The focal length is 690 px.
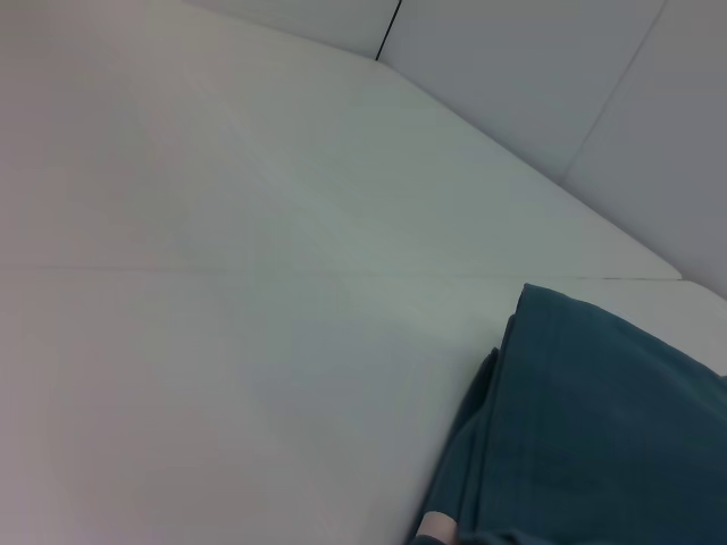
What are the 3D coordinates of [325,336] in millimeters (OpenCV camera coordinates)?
(-16, 30, 350)

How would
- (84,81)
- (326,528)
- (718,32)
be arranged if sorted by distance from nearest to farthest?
(326,528)
(84,81)
(718,32)

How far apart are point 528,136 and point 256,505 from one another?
785 mm

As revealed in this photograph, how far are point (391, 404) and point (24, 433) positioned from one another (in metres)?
0.157

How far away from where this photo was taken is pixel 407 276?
17.87 inches

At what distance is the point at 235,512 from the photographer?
0.233 m

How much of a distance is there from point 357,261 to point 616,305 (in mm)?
258

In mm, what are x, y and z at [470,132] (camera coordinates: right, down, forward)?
(156, -198, 946)

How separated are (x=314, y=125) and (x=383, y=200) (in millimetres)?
145

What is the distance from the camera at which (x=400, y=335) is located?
0.382 metres

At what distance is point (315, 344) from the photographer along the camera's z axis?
13.37 inches

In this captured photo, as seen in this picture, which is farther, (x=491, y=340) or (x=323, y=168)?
(x=323, y=168)

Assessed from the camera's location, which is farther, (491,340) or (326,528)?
(491,340)

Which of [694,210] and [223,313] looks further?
[694,210]

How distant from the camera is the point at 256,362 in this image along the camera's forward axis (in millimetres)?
308

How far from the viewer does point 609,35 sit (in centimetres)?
84.5

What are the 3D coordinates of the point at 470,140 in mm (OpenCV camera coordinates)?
(149, -179, 902)

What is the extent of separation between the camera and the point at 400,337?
38.0 centimetres

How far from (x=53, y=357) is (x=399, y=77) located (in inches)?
35.14

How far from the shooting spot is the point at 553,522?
0.287 m

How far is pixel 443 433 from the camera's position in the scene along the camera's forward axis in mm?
321

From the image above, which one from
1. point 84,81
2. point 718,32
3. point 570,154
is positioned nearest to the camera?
point 84,81

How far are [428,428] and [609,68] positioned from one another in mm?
674
